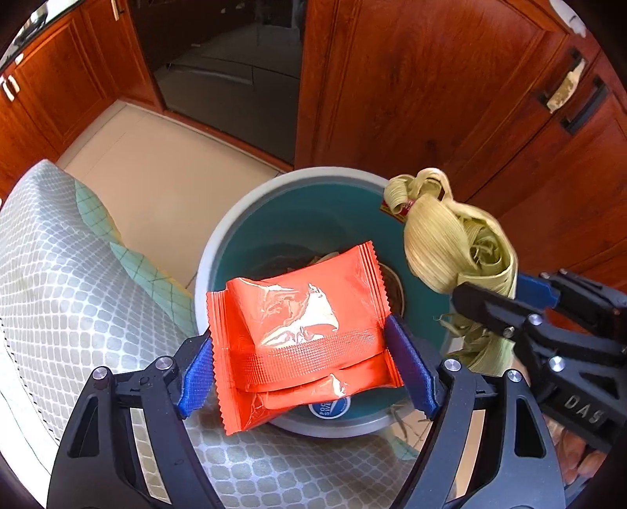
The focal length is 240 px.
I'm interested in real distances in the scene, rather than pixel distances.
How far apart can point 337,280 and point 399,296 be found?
208 millimetres

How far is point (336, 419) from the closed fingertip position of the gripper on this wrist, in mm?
95

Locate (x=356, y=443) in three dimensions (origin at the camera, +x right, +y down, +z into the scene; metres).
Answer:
(0.044, 0.166, 0.161)

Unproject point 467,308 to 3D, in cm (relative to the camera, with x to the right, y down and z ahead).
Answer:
(8.0, 2.6, 9.8)

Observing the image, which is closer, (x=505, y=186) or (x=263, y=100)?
(x=505, y=186)

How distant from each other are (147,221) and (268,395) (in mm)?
735

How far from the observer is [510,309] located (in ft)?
0.247

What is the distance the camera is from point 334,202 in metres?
0.245

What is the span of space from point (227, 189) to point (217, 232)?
1.810 ft

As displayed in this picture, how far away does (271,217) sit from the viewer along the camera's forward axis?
0.738 ft

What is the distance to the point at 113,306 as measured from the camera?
12.5cm

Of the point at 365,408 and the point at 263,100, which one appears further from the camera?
the point at 263,100

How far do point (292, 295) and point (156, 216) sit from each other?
71.2 centimetres

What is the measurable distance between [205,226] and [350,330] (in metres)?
0.627

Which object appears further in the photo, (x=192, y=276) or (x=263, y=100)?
(x=192, y=276)

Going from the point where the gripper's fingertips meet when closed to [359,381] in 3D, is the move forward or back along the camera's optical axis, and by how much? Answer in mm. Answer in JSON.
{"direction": "back", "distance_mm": 40}

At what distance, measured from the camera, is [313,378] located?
0.275 feet

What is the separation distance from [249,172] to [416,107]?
1.762 ft

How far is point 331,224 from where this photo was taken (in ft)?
0.932

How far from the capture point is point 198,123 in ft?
2.094

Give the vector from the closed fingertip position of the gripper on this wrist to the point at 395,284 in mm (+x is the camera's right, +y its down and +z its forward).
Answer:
(112, 2, 157)

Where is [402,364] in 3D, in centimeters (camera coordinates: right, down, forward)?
(3.8, 4.4, 8.4)

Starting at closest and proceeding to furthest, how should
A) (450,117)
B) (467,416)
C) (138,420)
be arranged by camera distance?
(467,416)
(138,420)
(450,117)

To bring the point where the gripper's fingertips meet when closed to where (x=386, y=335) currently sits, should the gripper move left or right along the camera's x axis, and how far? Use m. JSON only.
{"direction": "right", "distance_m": 0.036}

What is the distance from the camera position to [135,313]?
0.492 feet

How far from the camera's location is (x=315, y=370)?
8.5cm

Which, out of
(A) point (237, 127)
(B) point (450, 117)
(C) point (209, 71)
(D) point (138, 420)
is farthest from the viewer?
(A) point (237, 127)
